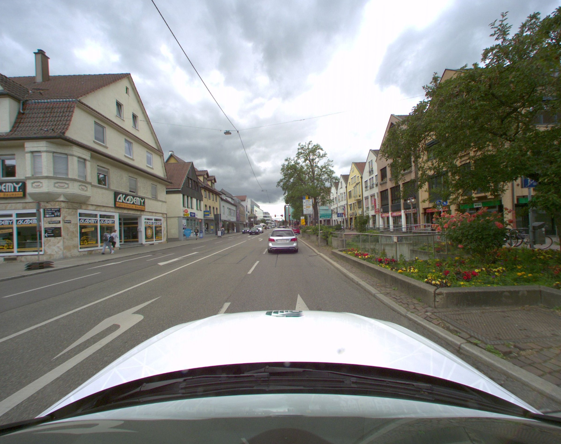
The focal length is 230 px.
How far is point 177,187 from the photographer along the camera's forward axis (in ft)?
100

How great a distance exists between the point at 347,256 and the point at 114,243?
15589 millimetres

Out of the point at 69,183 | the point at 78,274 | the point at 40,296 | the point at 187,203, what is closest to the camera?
the point at 40,296

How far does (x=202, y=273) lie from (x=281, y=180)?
3610cm

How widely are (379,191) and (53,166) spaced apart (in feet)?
120

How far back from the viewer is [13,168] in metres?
15.8

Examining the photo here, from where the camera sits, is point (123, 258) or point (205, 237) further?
point (205, 237)

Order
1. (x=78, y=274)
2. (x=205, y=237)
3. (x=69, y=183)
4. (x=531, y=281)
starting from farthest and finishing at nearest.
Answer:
(x=205, y=237) > (x=69, y=183) > (x=78, y=274) > (x=531, y=281)

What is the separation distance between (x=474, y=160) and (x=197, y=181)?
119ft

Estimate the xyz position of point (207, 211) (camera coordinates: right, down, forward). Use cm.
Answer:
(-1270, -185, 3922)

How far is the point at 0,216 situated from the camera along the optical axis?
14.3 metres

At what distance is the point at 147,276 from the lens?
755 centimetres

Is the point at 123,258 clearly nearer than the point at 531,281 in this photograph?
No

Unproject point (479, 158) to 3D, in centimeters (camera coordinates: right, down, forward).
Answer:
(471, -149, 534)

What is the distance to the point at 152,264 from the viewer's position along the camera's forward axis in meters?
10.2

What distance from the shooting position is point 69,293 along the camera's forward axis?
578cm

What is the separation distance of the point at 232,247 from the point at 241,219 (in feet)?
194

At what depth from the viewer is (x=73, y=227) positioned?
1439cm

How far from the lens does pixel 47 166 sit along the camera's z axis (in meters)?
13.4

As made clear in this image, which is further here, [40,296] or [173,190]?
[173,190]

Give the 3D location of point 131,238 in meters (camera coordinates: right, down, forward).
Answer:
(-17.06, 1.87, 25.80)

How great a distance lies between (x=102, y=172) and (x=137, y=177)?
392 centimetres

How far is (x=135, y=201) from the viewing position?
66.9 ft
